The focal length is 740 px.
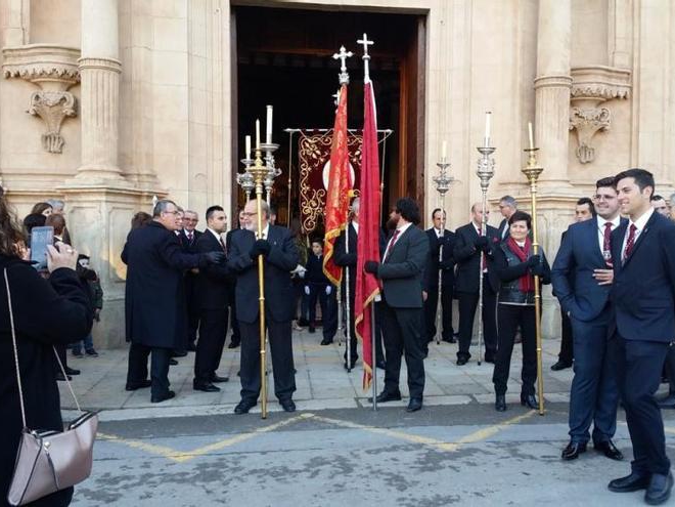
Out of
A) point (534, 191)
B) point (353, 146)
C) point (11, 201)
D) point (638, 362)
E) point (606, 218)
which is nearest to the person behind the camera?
point (638, 362)

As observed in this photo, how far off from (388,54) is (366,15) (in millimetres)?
797

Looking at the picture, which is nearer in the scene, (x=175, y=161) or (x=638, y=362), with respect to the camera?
(x=638, y=362)

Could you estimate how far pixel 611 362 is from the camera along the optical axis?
207 inches

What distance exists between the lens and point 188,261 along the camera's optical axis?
7266mm

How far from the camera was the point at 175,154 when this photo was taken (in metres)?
11.1

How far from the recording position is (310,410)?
6947 millimetres

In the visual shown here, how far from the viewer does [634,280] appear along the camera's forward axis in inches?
179

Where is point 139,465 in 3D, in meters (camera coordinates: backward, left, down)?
(-5.39, 1.43, 1.54)

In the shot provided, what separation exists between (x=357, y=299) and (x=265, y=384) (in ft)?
3.96

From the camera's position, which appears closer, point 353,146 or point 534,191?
point 534,191

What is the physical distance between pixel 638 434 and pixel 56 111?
9076 mm

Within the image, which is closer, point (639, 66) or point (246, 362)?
point (246, 362)

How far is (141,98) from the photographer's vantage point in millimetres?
10912

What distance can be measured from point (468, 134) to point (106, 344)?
6.32 m

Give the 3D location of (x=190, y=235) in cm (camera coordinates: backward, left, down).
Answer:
(-936, 185, -23)

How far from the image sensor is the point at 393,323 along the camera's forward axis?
707 centimetres

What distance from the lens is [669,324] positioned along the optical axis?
14.7 feet

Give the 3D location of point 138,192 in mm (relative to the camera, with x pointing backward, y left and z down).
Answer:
(-10526, 2814, -869)

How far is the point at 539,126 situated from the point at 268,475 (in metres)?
7.86

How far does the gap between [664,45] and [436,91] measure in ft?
12.3

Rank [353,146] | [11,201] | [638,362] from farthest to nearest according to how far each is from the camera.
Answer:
[353,146] > [11,201] > [638,362]

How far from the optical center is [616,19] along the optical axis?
466 inches
